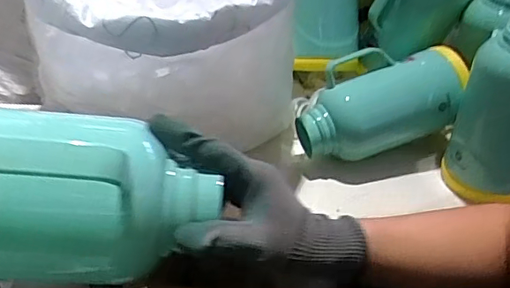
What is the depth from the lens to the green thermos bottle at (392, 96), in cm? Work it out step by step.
Opposite edges: (298, 139), (469, 74)
True span parallel to the image plane ≈ 28.4 cm
Span in the image = √((469 − 298)² + (139 − 74)²) = 183 px
Focal length ≈ 500 px
Distance from the camera = focal length × true span / span in the image = 500 × 28.4 / 183 = 77.6 cm
